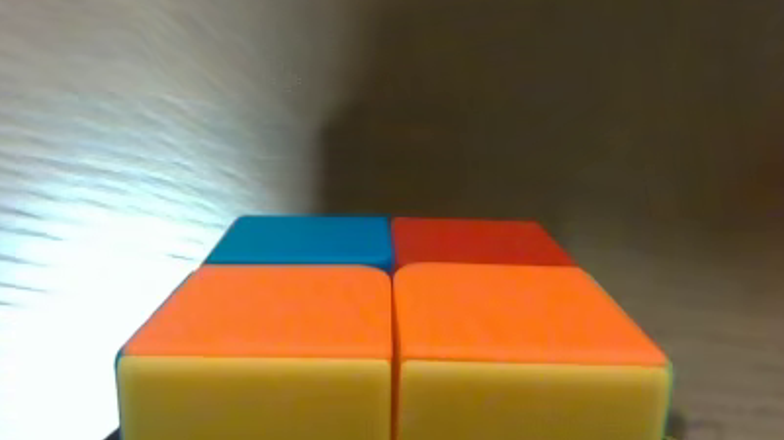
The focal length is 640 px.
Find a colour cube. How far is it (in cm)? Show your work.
Pixel: (393, 380)
Endpoints: (118, 381), (669, 381)
Span in the image = 669 - 118 = 551 px
Actual span ≈ 5.1 cm
Distance = focal length × actual span / span in the image = 640 × 5.1 / 551 = 5.9 cm
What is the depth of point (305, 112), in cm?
12.6
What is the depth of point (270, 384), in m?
0.057
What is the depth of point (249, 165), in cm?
12.7
